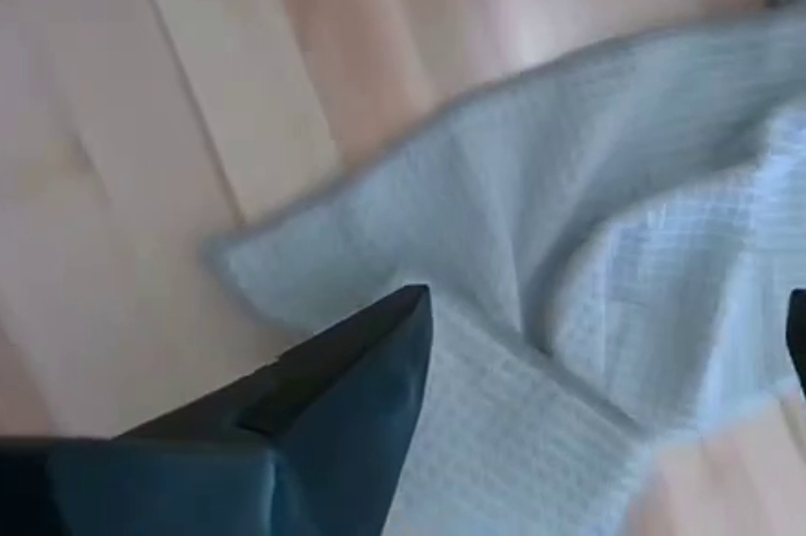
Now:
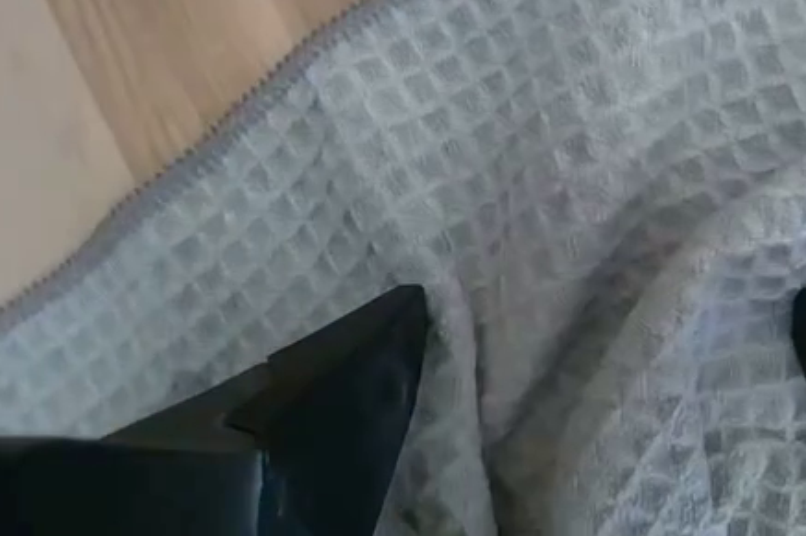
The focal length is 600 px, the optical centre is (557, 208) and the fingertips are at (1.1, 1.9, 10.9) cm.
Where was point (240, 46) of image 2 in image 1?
[403, 97]
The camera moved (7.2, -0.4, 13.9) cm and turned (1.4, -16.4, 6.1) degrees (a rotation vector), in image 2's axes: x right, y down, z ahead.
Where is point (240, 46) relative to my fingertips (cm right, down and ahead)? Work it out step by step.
Same point in image 1: (403, 97)
Lens distortion: small
With the camera's turn undone = (403, 97) rotated by (-1.4, 16.4, -6.1) degrees = (568, 123)
Parallax in x = 568 − 240 = 328 px
Pixels from centre = 568 − 557 = 11 px
Depth = (focal length × move right − pixels from centre × move ahead) / parallax = (600 × 7.2 − 11 × 13.9) / 328 = (4320 − 152.9) / 328 = 4167.1 / 328 = 12.7 cm
Right of the camera = (x − centre x) × depth / focal length = (240 − 557) × 12.7 / 600 = -6.7 cm
Down from the camera = (y − centre y) × depth / focal length = (46 − 208) × 12.7 / 600 = -3.4 cm
Offset = (right, down, depth) − fingertips = (-6.7, -3.4, 12.7) − (1.1, 1.9, 10.9) = (-7.8, -5.3, 1.8) cm
If I closed now, would that point be between the fingertips? no
